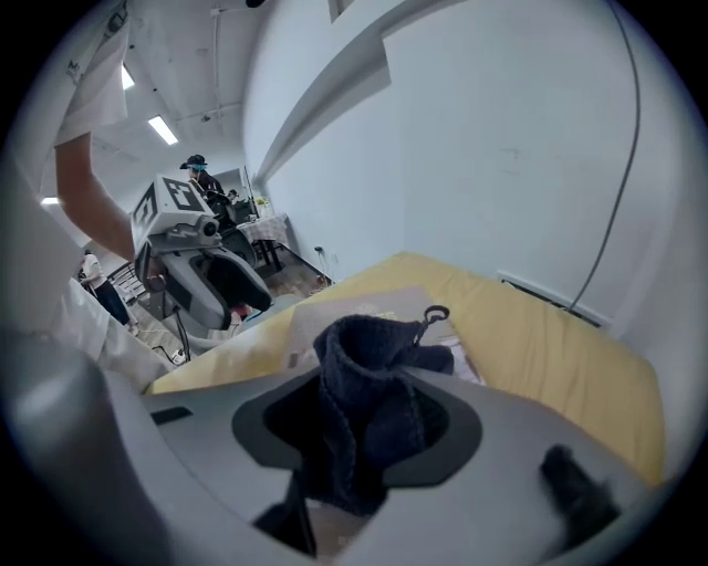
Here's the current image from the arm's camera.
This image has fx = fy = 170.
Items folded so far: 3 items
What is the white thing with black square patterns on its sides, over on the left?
A marker block on a hand-held gripper
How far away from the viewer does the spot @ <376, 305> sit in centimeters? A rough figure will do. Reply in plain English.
The camera is 20 cm from the spot @ <376, 305>.
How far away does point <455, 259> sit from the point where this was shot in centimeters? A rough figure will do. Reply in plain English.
Somewhere near 46 cm.
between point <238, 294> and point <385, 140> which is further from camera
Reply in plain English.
Point <385, 140> is more distant.
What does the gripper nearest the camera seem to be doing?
Holding a dark fabric item
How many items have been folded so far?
So far, 3 items have been folded.
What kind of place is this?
It looks like an indoor room with pale walls and ceiling lights.
